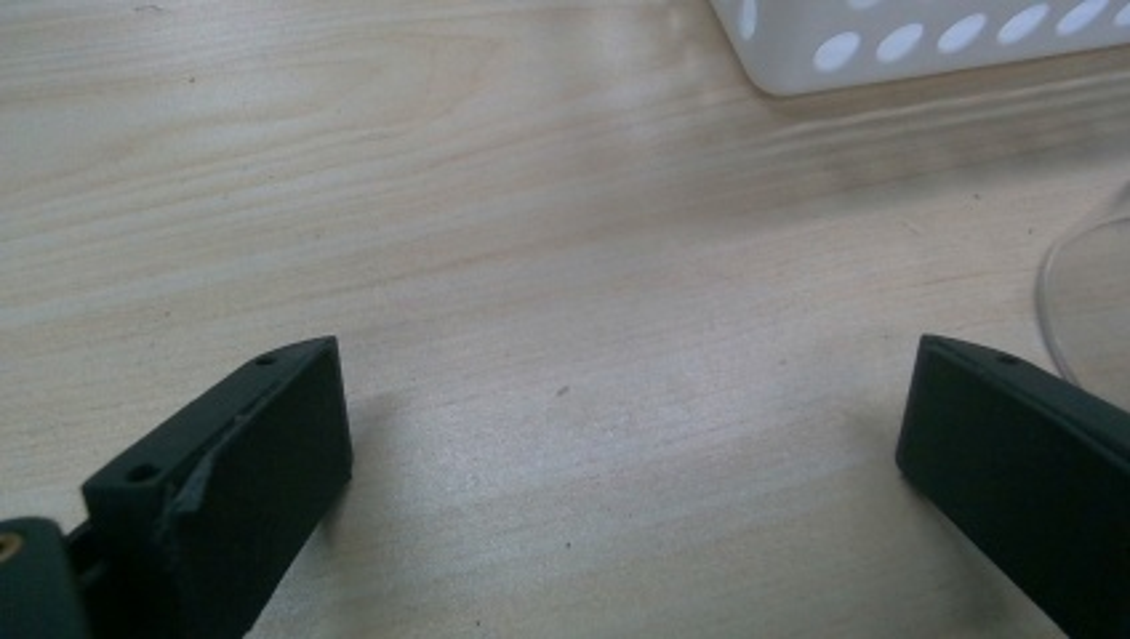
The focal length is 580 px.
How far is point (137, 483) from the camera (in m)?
0.053
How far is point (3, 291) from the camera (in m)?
0.113
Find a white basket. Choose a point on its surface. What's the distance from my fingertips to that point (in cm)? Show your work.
Where the fingertips would meet: at (614, 358), depth ≈ 11.4 cm
White basket: at (814, 46), depth ≈ 11.6 cm
Ahead = object depth − fingertip depth = 11.6 − 11.4 = 0.2 cm
Right of the fingertips ≈ 4.1 cm
Down from the fingertips ≈ -6.3 cm
Total distance = √(ahead² + right² + down²) = √(0.2² + 4.1² + (-6.3)²) = 7.5 cm
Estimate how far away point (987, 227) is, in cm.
11.8
